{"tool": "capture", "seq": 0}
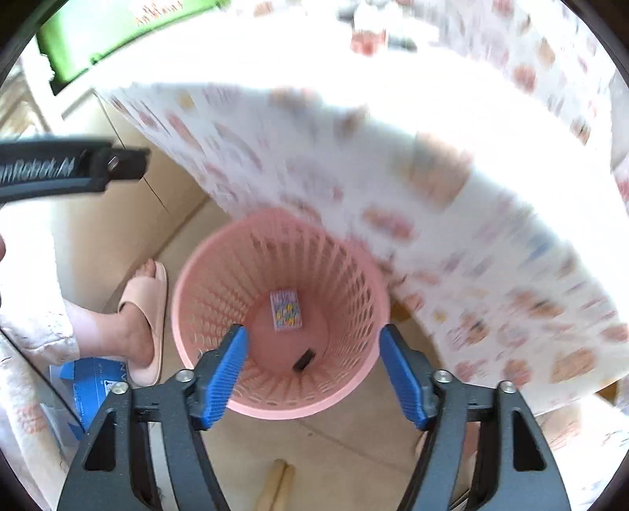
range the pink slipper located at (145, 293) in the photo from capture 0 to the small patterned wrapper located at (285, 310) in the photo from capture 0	29.6 centimetres
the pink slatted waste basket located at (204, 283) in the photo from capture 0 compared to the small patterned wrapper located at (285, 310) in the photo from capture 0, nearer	the pink slatted waste basket
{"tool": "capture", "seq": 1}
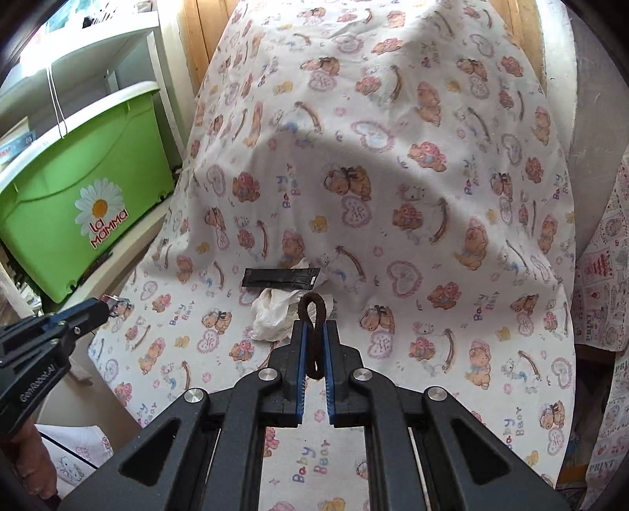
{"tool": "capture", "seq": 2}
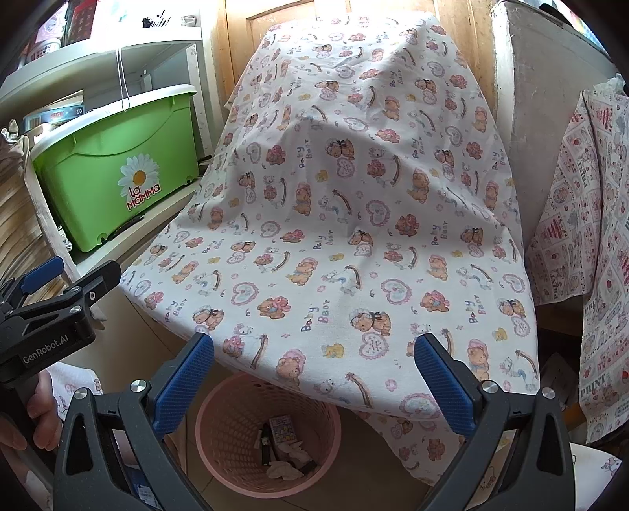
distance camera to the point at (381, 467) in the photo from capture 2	37.5 centimetres
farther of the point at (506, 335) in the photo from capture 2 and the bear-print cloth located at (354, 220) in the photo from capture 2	the bear-print cloth located at (354, 220) in the photo from capture 2
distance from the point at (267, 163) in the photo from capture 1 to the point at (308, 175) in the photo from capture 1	3.9 centimetres
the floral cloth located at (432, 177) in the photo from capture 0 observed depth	6.9 centimetres
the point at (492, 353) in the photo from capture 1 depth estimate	16.3 centimetres
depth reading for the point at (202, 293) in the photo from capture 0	29.5 centimetres
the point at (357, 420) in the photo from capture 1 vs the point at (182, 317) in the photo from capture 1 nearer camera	the point at (357, 420) in the photo from capture 1
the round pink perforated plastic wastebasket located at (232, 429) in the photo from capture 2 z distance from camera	38.8 centimetres
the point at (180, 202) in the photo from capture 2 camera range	48.9 centimetres
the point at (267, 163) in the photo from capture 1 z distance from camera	18.7 centimetres
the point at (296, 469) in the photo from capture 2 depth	38.1 centimetres
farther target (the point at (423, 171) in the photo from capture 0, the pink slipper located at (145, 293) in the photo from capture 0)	the pink slipper located at (145, 293) in the photo from capture 0
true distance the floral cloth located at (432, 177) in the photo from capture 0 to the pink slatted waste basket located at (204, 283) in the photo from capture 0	29.5 centimetres
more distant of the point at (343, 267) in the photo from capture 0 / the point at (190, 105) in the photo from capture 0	the point at (343, 267) in the photo from capture 0
